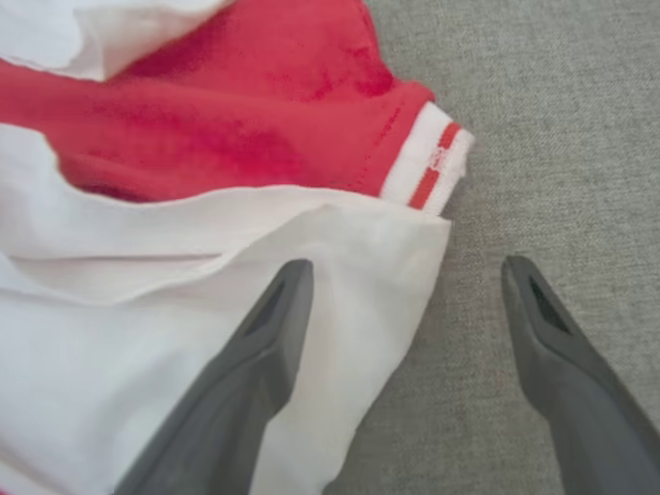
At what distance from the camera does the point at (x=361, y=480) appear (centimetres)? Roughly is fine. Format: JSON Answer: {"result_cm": 11}
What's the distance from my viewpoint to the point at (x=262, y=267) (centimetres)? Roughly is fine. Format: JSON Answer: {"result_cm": 12}
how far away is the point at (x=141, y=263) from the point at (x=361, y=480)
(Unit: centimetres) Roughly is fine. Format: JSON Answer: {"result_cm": 7}
